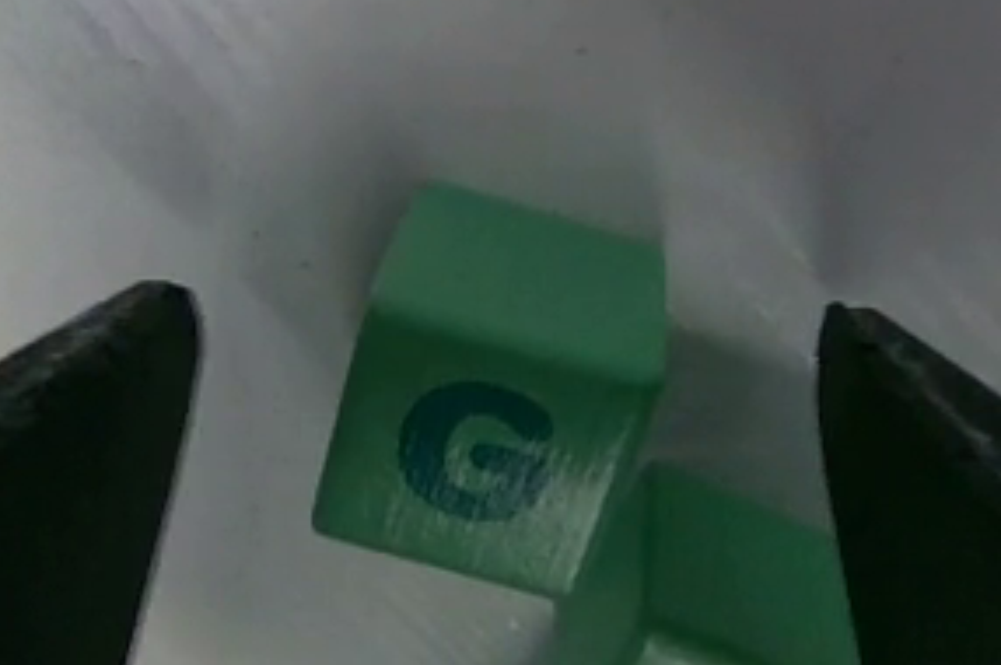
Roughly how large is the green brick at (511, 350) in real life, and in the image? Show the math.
Actual size ≈ 4.0 cm
Opposite edges: (450, 567), (551, 214)
Size in the image = √((551 - 450)² + (567 - 214)²) = 367 px
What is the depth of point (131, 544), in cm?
13.3
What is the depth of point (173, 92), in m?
0.156
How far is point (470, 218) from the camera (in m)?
0.151
